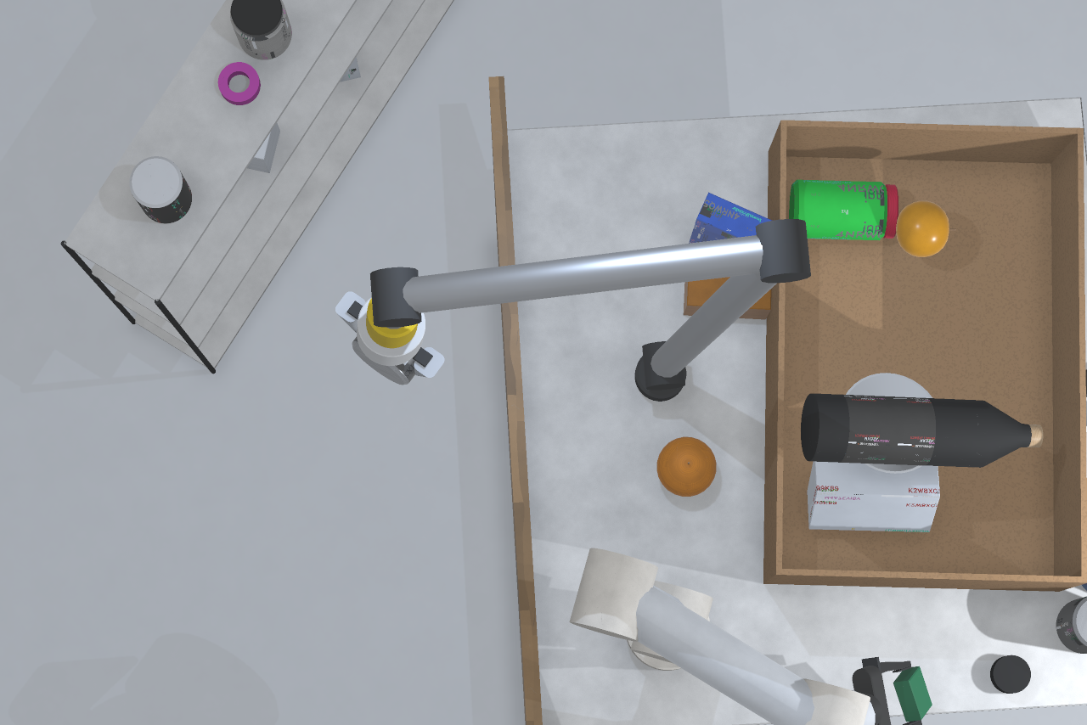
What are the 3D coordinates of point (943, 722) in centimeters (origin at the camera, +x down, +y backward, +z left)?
(59.4, -408.6, -65.9)

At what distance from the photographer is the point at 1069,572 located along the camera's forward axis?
10.664ft

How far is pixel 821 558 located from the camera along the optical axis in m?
3.347

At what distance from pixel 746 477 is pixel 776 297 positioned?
0.264 meters

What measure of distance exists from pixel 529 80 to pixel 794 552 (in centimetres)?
122.5

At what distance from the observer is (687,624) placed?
298.1cm

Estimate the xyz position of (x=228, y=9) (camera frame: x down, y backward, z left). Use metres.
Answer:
(-0.513, -3.602, 0.459)

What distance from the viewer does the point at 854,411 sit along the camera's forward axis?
3.174 meters

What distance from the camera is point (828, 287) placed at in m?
3.406

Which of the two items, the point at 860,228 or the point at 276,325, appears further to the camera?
the point at 276,325

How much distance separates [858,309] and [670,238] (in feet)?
0.903

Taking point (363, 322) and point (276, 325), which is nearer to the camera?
point (363, 322)

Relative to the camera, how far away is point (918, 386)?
329.9cm

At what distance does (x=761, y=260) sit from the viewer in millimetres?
2572

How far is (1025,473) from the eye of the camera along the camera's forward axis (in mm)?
3368

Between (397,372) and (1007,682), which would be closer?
(397,372)

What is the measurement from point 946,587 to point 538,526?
554 mm
